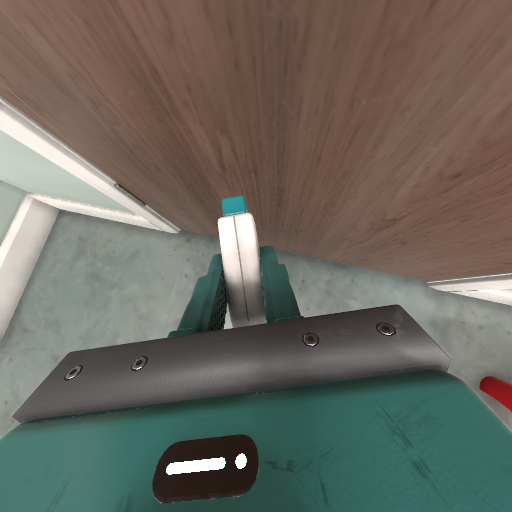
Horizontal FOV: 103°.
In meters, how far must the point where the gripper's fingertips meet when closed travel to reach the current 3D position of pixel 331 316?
0.096

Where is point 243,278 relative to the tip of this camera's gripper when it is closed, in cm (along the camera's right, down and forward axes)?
(0.0, 1.0, -2.8)

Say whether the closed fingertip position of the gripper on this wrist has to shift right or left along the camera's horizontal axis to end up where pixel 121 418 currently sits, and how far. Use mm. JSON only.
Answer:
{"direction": "left", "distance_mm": 23}

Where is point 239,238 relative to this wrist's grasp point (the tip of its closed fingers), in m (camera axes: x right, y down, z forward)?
(-0.002, -0.015, -0.023)

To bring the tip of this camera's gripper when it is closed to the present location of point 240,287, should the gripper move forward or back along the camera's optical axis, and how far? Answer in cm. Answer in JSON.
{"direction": "back", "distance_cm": 2.8}

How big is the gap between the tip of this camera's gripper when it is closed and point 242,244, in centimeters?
2.7

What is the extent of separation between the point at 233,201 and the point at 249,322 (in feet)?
0.262

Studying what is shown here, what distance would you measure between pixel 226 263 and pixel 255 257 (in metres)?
0.019

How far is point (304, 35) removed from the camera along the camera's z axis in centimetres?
11.8

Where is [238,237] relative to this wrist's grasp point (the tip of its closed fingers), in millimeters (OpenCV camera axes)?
(-3, -16, -23)

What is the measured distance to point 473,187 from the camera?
0.200 meters

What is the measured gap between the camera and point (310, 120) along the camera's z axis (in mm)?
171

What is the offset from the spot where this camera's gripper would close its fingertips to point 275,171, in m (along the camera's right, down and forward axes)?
(0.032, -0.109, 0.098)

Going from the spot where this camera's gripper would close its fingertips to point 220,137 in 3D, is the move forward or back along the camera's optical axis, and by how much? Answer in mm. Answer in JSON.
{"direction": "forward", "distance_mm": 63}

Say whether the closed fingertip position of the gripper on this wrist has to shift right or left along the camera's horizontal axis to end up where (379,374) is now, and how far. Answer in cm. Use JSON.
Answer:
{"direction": "right", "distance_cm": 3.7}

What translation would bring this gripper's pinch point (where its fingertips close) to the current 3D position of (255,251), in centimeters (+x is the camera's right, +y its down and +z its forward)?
(0.8, -0.7, -2.5)

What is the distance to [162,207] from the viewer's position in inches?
19.65

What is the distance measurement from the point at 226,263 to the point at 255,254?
1.9 centimetres

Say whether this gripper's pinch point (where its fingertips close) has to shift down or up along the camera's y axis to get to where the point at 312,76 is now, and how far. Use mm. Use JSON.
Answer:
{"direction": "up", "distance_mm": 127}

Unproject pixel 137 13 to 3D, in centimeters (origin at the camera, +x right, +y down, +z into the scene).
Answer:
(-7.5, -15.3, 12.7)
